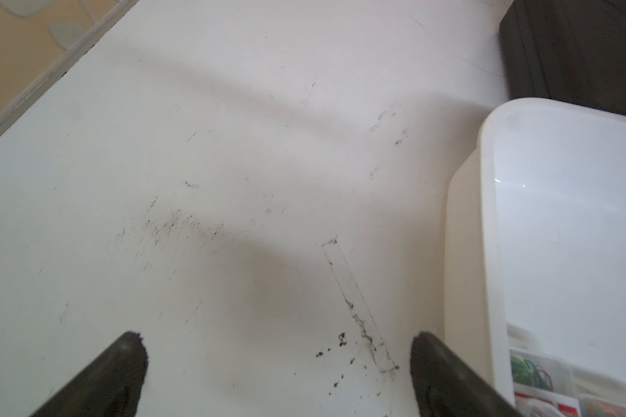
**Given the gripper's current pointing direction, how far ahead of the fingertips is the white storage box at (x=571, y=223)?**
It's 0.126 metres.

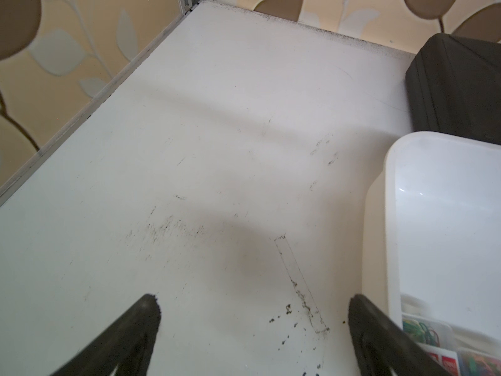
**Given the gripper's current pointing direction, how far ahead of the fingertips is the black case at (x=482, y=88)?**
It's 0.193 metres.

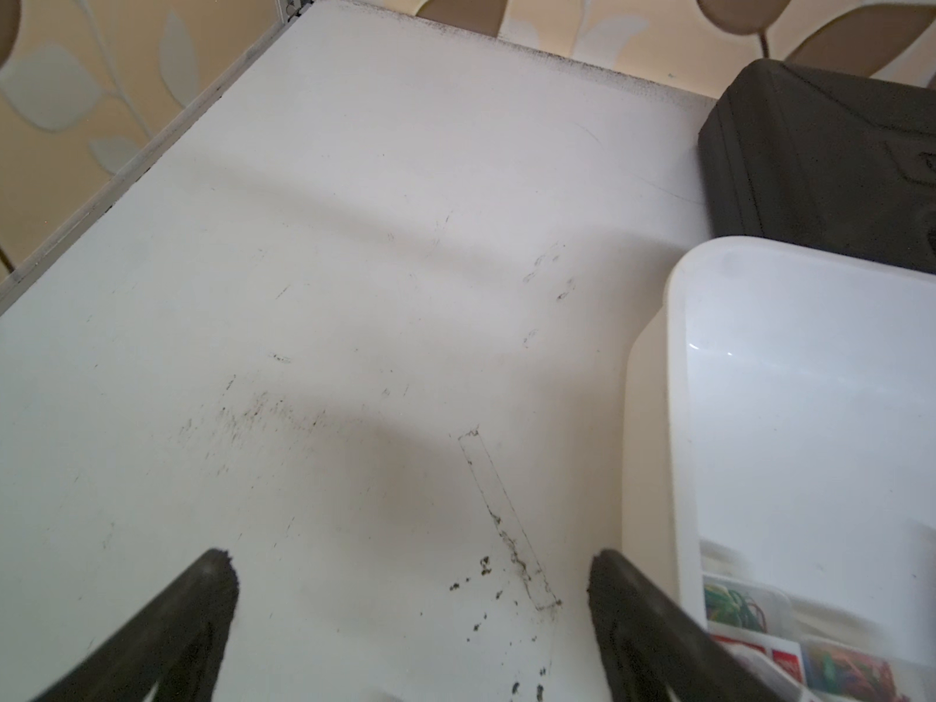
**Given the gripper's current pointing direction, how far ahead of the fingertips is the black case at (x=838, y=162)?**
It's 0.194 metres.

